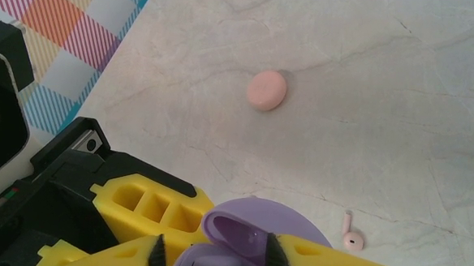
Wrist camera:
**Question:** Is the round pink disc within 20 centimetres of the gripper fingertips along a straight line?
**Answer:** No

**Question:** Is the round pink disc positioned on the right or on the left of the small pink earbud, as seen in the image?
**Answer:** left

**Question:** To bring the round pink disc over to the small pink earbud, does the robot need to move it down or up in the image?
**Answer:** down

